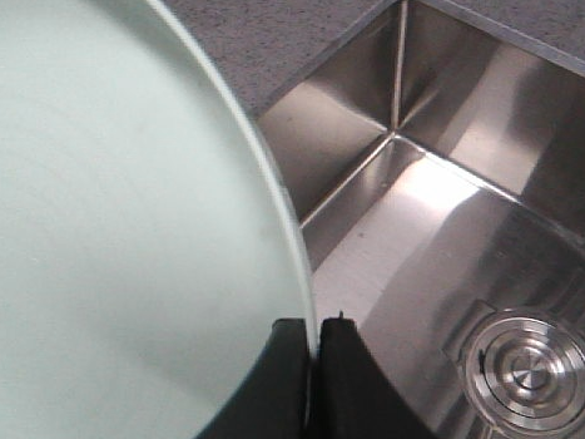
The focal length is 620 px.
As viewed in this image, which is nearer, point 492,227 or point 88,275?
point 88,275

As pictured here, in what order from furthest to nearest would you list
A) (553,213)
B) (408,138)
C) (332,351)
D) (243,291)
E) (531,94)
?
(408,138)
(553,213)
(531,94)
(243,291)
(332,351)

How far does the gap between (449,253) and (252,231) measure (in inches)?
21.56

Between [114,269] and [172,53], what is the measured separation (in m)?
0.05

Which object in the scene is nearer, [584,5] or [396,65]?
[584,5]

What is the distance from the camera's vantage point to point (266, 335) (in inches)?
5.50

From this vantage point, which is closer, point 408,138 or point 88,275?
point 88,275

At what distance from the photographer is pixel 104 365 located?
6.15 inches

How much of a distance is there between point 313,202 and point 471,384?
0.818 feet

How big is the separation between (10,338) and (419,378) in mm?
484

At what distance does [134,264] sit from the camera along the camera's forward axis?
5.88 inches

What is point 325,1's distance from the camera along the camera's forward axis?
591 mm

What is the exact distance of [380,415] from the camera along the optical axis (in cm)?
8.3

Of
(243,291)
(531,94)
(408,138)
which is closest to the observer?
(243,291)

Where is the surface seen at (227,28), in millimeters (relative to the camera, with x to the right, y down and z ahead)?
(-61, -179, 578)

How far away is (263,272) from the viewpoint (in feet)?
0.45

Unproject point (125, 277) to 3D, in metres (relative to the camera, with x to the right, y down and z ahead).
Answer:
(-0.040, 0.014, 0.151)

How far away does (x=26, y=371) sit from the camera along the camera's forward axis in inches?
6.45

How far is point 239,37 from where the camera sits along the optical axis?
570 mm

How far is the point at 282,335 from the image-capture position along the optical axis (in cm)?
10.6

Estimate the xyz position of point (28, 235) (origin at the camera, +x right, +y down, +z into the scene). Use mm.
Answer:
(-66, 4, 158)

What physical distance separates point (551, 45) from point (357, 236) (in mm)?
269
